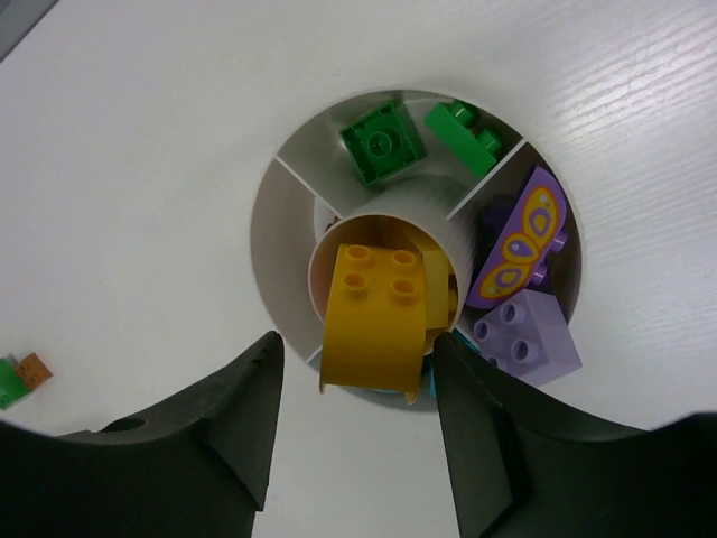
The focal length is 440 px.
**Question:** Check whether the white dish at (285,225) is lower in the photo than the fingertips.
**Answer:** No.

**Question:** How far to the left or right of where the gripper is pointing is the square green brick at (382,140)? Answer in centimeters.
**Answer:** Right by 1.1 centimeters.

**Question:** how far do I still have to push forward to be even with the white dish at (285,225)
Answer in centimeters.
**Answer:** Approx. 9.2 centimeters.

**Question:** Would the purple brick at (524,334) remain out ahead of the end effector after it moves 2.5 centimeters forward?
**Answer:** No.

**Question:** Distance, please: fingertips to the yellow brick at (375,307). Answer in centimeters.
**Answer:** Approx. 1.9 centimeters.

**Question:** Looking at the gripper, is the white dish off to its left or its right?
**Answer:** Left.

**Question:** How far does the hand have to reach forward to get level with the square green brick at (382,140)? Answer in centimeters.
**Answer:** Approx. 9.3 centimeters.

